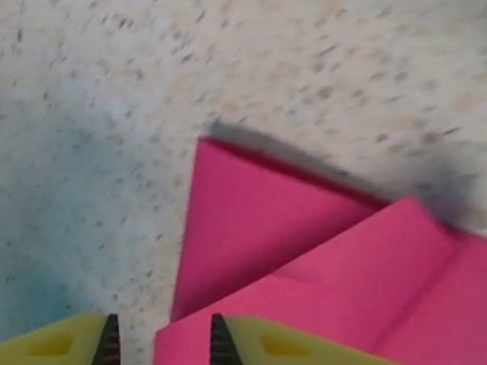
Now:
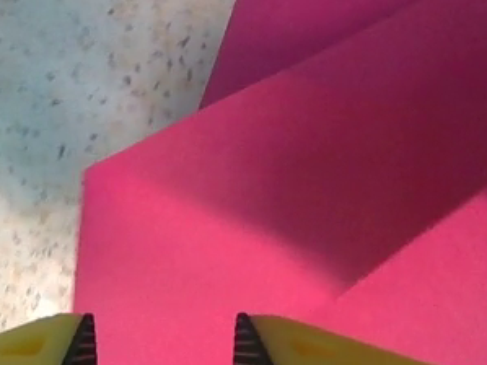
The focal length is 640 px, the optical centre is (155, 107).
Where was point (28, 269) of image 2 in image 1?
out of view
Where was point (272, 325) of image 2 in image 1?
on the gripper
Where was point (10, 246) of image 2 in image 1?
out of view
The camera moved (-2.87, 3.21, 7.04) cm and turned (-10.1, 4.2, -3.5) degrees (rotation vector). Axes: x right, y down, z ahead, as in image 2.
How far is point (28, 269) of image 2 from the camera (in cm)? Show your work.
In image 1: out of view, so can't triangulate
Estimated depth ≈ 20.8 cm
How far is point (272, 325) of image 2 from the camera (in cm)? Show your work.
In image 1: it moves with the camera, so can't triangulate
Estimated depth ≈ 8.3 cm
